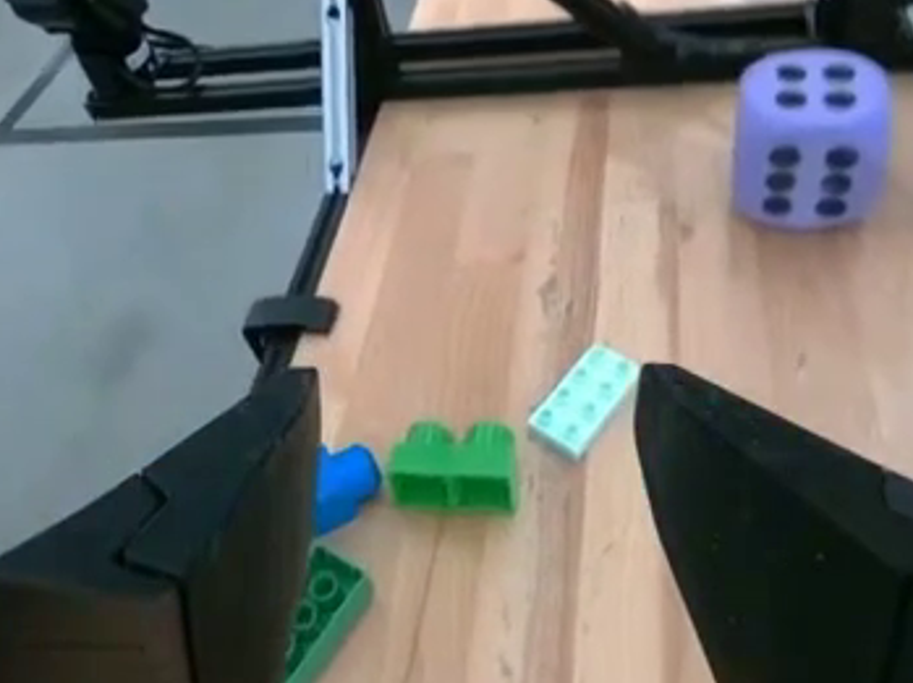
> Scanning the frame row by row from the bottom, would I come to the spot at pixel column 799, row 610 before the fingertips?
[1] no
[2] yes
[2]
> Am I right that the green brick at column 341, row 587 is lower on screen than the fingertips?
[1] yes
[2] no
[1]
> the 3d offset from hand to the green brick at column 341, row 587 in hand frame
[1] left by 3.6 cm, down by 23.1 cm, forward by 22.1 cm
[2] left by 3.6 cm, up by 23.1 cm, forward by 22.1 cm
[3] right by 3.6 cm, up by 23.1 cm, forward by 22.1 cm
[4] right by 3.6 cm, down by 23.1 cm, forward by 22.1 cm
[1]
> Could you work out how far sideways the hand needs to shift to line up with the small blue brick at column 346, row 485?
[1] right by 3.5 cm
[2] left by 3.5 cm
[2]
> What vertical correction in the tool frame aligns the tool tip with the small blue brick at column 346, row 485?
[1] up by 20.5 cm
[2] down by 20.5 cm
[2]
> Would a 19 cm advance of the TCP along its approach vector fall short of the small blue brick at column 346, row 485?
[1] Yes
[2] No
[1]
